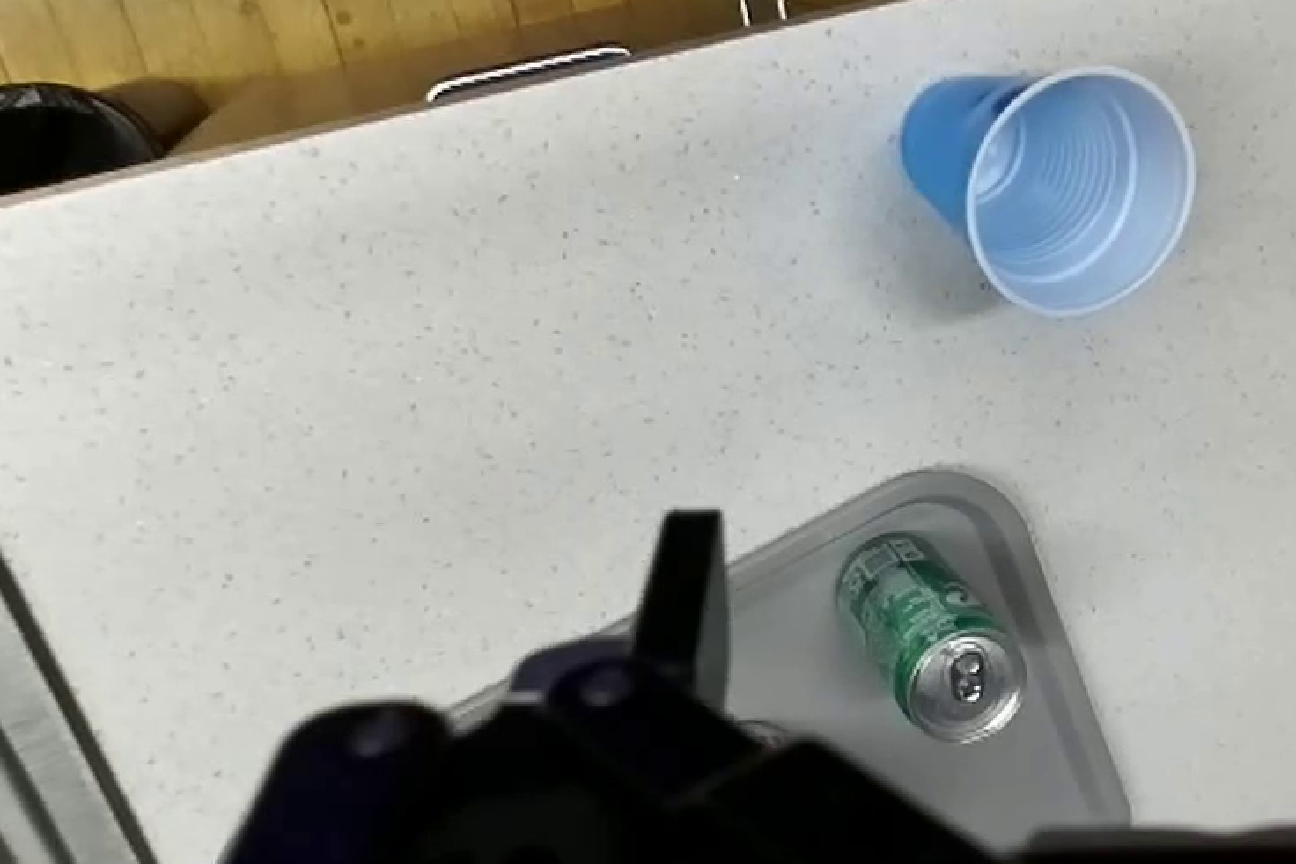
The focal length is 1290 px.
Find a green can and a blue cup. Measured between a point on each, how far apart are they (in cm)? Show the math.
Green can: at (930, 637), depth ≈ 53.3 cm
Blue cup: at (1057, 194), depth ≈ 54.5 cm
Offset in the image plane ≈ 19.4 cm
Depth offset = 54.5 - 53.3 = 1.2 cm
Straight-line distance = √(offset in the image plane² + depth offset²) = √(19.4² + 1.2²) = 19.4 cm
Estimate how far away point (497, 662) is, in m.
0.588
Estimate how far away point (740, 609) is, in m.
0.615
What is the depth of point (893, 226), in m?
0.577
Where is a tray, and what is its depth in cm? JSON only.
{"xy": [1043, 616], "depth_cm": 66.2}
